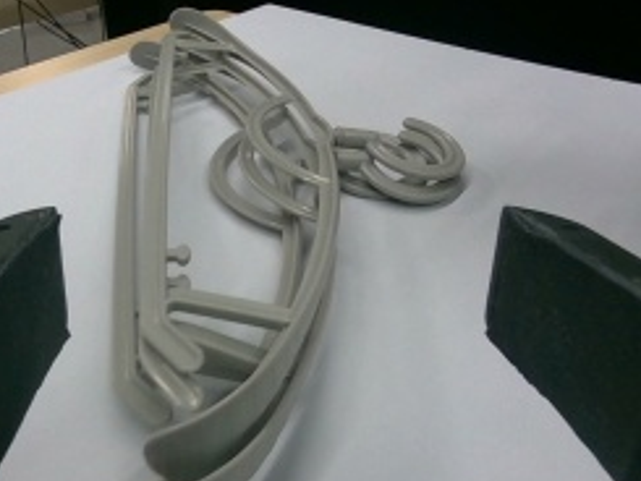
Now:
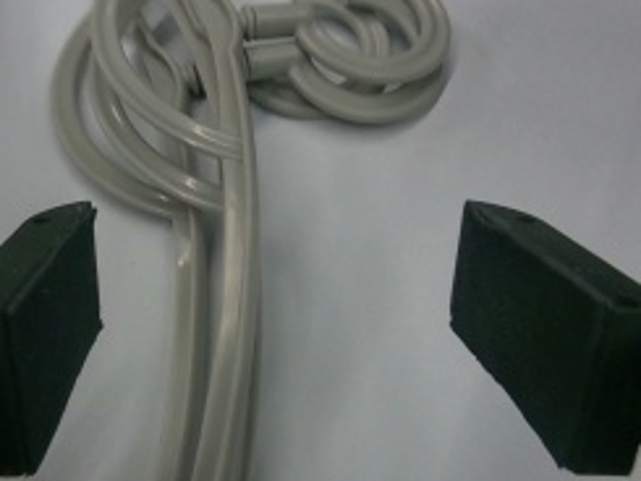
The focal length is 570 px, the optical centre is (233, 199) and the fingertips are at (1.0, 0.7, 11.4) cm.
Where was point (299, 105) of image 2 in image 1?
[366, 189]
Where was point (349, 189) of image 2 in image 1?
[397, 234]
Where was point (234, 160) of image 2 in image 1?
[326, 190]
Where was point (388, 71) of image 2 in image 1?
[424, 172]
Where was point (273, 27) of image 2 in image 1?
[352, 141]
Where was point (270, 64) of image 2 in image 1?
[349, 160]
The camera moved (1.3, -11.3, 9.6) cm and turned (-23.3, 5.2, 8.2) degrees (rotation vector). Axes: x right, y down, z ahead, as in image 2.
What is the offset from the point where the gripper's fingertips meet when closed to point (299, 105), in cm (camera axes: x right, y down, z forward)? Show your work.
Match in image 1: (366, 189)
Lens distortion: small
Corrected for the turn = (366, 189) rotated by (23.3, -5.2, -8.2) degrees = (302, -73)
Parallax in y = -73 − 105 = -178 px
Pixels from centre = -73 − 199 = -272 px
Depth = (focal length × move down − pixels from centre × move ahead) ÷ parallax = (570 × (-11.3) − (-272) × 9.6) ÷ (-178) = (-6441 − (-2611.2)) ÷ (-178) = -3829.8 ÷ (-178) = 21.5 cm
Right of the camera = (x − centre x) × depth ÷ focal length = (299 − 233) × 21.5 ÷ 570 = 2.5 cm
Down from the camera = (y − centre y) × depth ÷ focal length = (105 − 199) × 21.5 ÷ 570 = -3.5 cm
Offset = (right, down, depth) − fingertips = (2.5, -3.5, 21.5) − (1.0, 0.7, 11.4) = (1.5, -4.2, 10.1) cm
Between the fingers? no
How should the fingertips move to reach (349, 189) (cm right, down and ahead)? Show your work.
Match in image 1: (397, 234)
Lens distortion: small
Corrected for the turn = (397, 234) rotated by (23.3, -5.2, -8.2) degrees = (337, -25)
Parallax in y = -25 − 189 = -214 px
Pixels from centre = -25 − 199 = -224 px
Depth = (focal length × move down − pixels from centre × move ahead) ÷ parallax = (570 × (-11.3) − (-224) × 9.6) ÷ (-214) = (-6441 − (-2150.4)) ÷ (-214) = -4290.6 ÷ (-214) = 20.0 cm
Right of the camera = (x − centre x) × depth ÷ focal length = (349 − 233) × 20.0 ÷ 570 = 4.1 cm
Down from the camera = (y − centre y) × depth ÷ focal length = (189 − 199) × 20.0 ÷ 570 = -0.4 cm
Offset = (right, down, depth) − fingertips = (4.1, -0.4, 20.0) − (1.0, 0.7, 11.4) = (3.1, -1.1, 8.6) cm
Between the fingers? no
